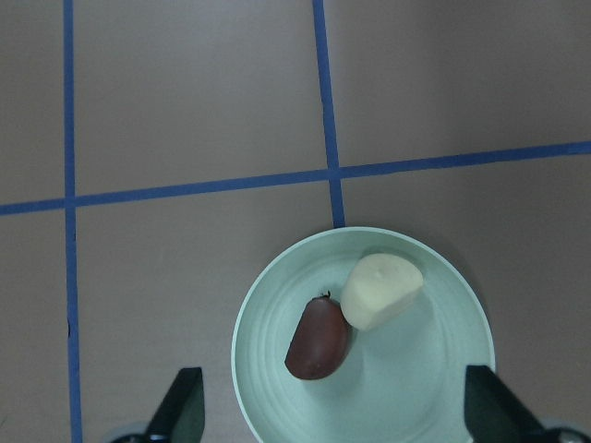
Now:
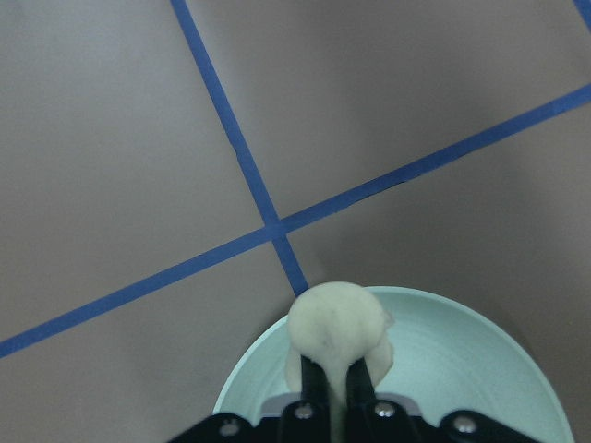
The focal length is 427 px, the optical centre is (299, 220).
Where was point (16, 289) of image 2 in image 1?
[140, 157]
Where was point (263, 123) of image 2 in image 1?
[350, 94]
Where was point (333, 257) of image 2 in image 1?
[369, 206]
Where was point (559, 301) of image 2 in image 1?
[521, 288]
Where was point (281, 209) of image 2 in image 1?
[342, 160]
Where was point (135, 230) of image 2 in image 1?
[235, 142]
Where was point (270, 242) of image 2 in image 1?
[327, 180]
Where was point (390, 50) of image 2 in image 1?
[461, 68]
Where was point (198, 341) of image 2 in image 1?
[255, 233]
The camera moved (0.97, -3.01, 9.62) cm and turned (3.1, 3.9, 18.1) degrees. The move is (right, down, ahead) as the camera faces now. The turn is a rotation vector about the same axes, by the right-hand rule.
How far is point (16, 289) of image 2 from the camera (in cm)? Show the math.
In image 1: (140, 157)
Lens distortion: small
Corrected for the turn = (140, 157) rotated by (-3.1, -3.9, -18.1) degrees = (99, 237)
Parallax in x = 99 − 16 = 83 px
Pixels from centre = 99 − 299 = -200 px
Depth = (focal length × move right − pixels from centre × move ahead) ÷ parallax = (427 × 0.97 − (-200) × 9.62) ÷ 83 = (414.19 − (-1924)) ÷ 83 = 2338.19 ÷ 83 = 28.2 cm
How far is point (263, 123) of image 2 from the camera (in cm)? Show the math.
In image 1: (350, 94)
Lens distortion: small
Corrected for the turn = (350, 94) rotated by (-3.1, -3.9, -18.1) degrees = (283, 114)
Parallax in x = 283 − 263 = 20 px
Pixels from centre = 283 − 299 = -16 px
Depth = (focal length × move right − pixels from centre × move ahead) ÷ parallax = (427 × 0.97 − (-16) × 9.62) ÷ 20 = (414.19 − (-153.92)) ÷ 20 = 568.11 ÷ 20 = 28.4 cm
